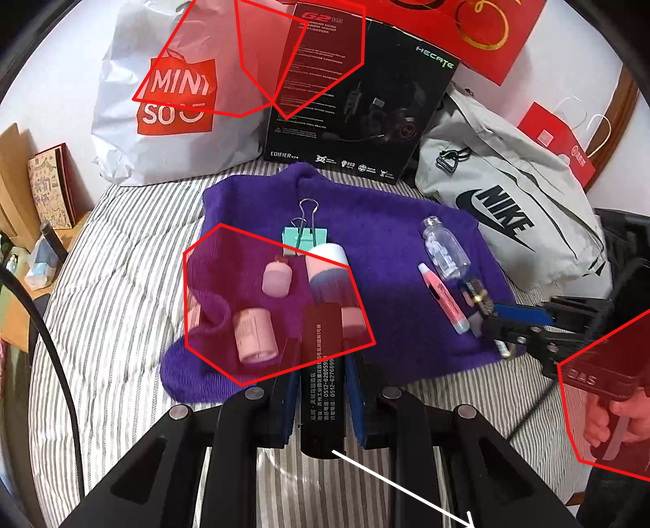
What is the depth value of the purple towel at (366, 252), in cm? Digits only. 26.3
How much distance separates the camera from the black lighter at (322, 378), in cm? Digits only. 10.9
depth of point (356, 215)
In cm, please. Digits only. 28.4
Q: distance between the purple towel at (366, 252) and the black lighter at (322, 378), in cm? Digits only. 17.8
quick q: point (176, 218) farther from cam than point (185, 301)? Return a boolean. True
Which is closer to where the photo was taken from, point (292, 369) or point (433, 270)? point (292, 369)
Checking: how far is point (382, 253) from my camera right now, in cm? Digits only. 26.8
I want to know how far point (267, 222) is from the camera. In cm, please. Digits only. 24.8
